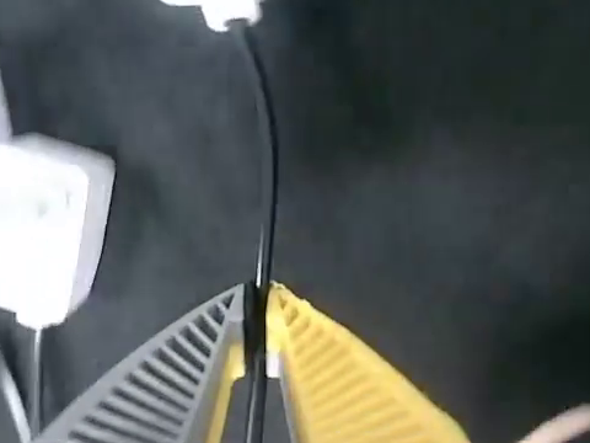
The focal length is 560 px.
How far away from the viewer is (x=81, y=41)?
16.3cm

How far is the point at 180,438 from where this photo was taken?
0.273 ft

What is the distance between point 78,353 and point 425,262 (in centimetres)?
12.1

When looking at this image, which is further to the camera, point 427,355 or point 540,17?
point 427,355

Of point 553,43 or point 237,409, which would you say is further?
point 237,409

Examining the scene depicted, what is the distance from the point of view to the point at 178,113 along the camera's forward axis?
0.167 meters

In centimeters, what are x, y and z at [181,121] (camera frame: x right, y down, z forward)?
(-3.4, -3.0, 16.7)

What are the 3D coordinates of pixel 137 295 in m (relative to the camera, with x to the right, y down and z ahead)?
(-0.052, 0.025, 0.184)

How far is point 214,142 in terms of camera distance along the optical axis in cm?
16.8

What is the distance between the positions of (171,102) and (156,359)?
9.0 centimetres

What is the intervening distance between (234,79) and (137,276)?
0.071 m

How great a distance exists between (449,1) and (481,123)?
0.111 feet

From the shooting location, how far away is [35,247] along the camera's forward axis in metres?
0.153

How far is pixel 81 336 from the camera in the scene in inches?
7.47

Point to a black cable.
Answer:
(269, 164)

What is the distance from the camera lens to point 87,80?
16.6 centimetres

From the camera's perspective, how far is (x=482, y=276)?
170 mm
